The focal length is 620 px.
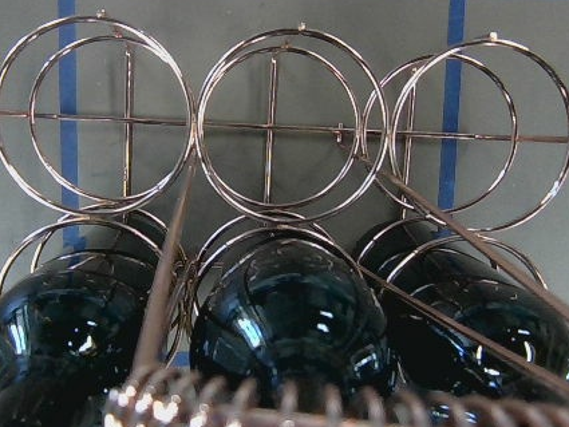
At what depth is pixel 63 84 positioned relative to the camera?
1.210 ft

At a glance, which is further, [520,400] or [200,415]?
[520,400]

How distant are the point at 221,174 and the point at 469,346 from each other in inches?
7.81

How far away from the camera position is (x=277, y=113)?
383 millimetres

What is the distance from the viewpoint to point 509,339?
9.16 inches

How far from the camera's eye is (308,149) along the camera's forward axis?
0.388 meters

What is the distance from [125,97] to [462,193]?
0.221 metres

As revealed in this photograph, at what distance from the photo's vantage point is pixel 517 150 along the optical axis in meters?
0.402

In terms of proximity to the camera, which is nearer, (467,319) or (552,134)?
(467,319)

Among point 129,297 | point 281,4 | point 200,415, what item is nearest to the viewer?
point 200,415

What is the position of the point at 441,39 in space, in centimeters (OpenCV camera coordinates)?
(9.7, -10.8, 38.7)

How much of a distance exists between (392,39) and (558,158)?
0.437ft

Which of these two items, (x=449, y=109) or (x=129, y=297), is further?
(x=449, y=109)

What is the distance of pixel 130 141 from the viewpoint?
0.375m

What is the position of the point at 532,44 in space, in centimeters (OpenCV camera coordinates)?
(15.5, -10.6, 39.3)

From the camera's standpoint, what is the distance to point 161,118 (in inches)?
14.80

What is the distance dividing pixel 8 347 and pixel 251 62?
0.226 meters

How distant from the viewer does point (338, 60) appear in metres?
0.381

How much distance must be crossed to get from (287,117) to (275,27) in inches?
2.14

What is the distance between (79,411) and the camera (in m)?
0.190

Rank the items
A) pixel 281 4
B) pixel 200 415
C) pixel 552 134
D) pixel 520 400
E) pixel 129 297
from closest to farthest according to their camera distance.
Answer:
pixel 200 415 → pixel 520 400 → pixel 129 297 → pixel 281 4 → pixel 552 134

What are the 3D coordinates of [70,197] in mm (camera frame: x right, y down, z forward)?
(-132, -10, 378)

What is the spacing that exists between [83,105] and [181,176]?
72 mm
